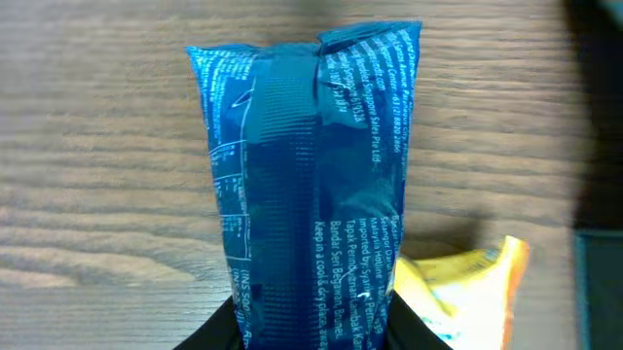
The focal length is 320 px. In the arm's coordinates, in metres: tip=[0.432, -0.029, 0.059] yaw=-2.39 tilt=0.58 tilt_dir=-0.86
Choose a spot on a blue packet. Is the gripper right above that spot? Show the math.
Blue packet: at (311, 194)
Where the gripper would land: (311, 287)
Gap right in the picture ≈ -0.001 m
Gap up in the picture ≈ 0.025 m
Picture right, in the arm's axes = (cos(yaw), sin(yaw)) = (cos(-2.39), sin(-2.39)) = (-0.731, -0.683)
Picture up, in the arm's axes = (-sin(yaw), cos(yaw)) = (0.683, -0.731)
Move = gap right * picture right + gap up * picture up = -0.001 * (-0.731, -0.683) + 0.025 * (0.683, -0.731) = (0.018, -0.018) m
New position = tip + move = (0.432, -0.029) + (0.018, -0.018) = (0.450, -0.047) m
Distance to move = sqrt(0.018^2 + (-0.018)^2) = 0.025 m
Lined up (within 0.02 m)? 0.025 >= 0.02, so no
